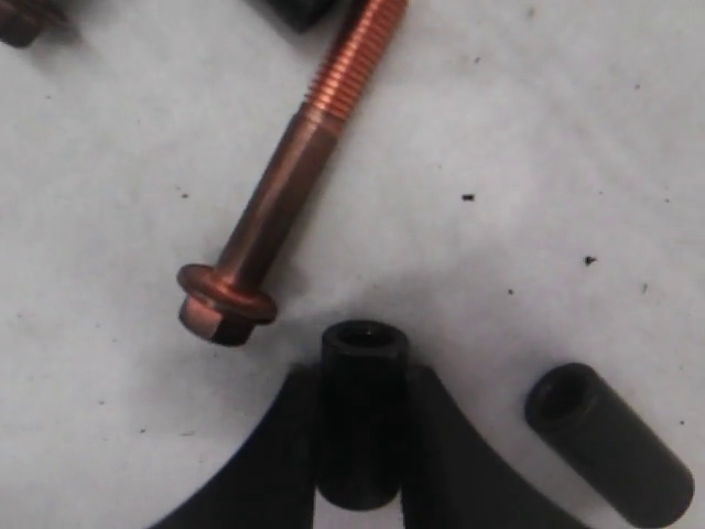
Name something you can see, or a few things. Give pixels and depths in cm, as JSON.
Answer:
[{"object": "loose bolt", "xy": [277, 198], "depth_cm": 10.2}]

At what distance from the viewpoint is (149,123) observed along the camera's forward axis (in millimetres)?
107

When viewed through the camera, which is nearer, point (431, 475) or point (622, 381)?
point (431, 475)

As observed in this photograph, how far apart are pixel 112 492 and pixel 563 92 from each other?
135 millimetres

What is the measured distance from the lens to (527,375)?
12.5 centimetres

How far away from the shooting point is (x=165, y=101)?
4.16 inches

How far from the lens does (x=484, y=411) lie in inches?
5.01

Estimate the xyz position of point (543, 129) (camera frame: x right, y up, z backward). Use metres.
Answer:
(0.038, 0.023, -0.110)

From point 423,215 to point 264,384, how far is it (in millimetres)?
52

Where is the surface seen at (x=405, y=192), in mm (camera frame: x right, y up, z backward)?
(10, 10, -113)

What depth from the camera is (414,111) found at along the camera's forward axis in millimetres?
108

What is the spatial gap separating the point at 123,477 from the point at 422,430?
0.082m

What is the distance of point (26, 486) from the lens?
0.127 m

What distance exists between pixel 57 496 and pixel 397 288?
0.310ft

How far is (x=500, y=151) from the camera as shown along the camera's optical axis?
4.38 inches

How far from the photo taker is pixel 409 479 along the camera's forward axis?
3.43 inches

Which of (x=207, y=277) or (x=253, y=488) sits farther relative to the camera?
(x=207, y=277)

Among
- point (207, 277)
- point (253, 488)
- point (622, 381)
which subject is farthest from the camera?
point (622, 381)
